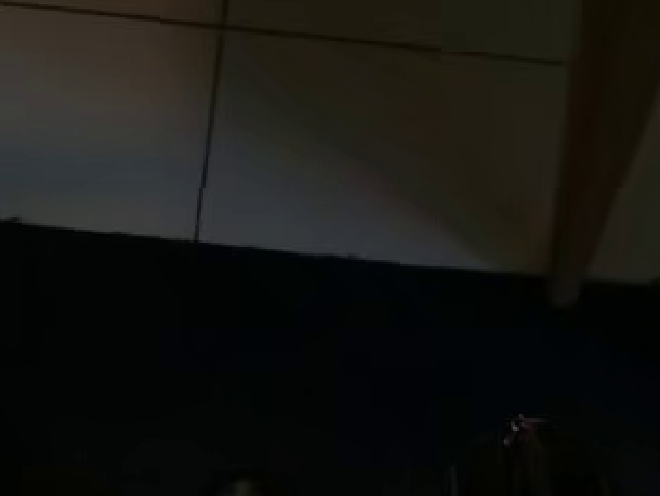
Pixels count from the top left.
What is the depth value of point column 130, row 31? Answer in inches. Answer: 29.7 in
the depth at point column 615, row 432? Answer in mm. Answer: 660 mm
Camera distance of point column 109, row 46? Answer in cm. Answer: 75.2 cm
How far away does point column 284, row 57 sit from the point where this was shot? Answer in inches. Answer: 29.3 in
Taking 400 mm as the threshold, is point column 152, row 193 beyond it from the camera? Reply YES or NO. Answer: YES
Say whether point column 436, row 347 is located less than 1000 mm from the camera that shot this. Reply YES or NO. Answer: YES
